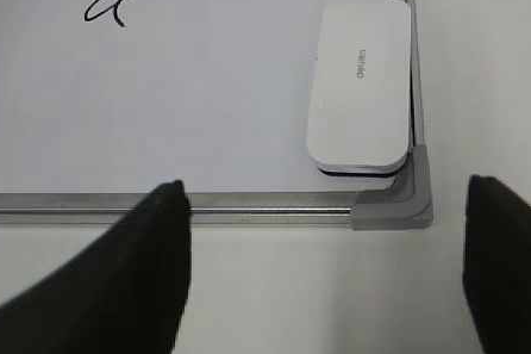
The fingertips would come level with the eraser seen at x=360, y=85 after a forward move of 251 millimetres.
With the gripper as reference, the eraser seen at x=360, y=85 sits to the right.
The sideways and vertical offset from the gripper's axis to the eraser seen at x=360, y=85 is 28 millimetres right and 78 millimetres down.
